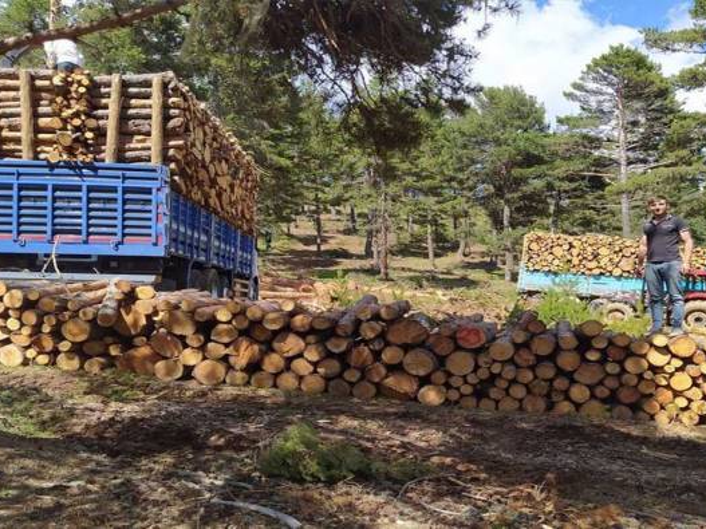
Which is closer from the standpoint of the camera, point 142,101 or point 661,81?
point 142,101

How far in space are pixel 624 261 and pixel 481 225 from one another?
80.7 feet

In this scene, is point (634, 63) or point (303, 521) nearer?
point (303, 521)

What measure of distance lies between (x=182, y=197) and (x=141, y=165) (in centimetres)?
86

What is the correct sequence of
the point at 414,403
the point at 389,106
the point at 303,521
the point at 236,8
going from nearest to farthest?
the point at 303,521 < the point at 236,8 < the point at 414,403 < the point at 389,106

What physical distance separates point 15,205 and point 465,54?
5307 mm

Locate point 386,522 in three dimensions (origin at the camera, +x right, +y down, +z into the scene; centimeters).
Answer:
(16, 118, 281)

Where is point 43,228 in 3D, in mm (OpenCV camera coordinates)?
(-3543, -416, 7354)

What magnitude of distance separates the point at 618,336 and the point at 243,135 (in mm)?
21723

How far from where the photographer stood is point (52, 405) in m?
4.81

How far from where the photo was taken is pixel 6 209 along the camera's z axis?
24.1ft

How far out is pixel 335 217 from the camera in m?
68.5

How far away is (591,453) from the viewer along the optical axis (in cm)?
435

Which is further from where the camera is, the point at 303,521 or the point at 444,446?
the point at 444,446

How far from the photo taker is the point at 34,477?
10.3ft

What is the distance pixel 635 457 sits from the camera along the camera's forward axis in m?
4.29

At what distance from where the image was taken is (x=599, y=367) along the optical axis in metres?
5.61

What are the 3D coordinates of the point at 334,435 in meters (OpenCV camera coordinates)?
(-0.13, 1.20, 4.32)

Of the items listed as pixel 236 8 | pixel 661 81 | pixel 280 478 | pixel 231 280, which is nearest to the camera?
pixel 280 478

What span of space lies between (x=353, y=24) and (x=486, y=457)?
3.75 metres

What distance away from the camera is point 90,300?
20.2 ft

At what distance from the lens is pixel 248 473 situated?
3393 mm

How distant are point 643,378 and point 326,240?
157ft
